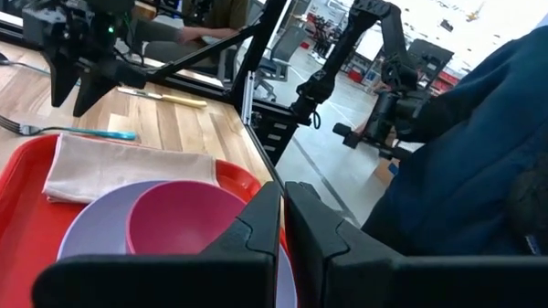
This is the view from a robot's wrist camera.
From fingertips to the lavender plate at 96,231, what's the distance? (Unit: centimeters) 29.0
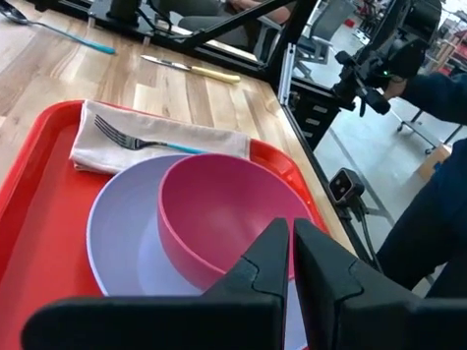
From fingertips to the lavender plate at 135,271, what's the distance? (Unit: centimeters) 22.4
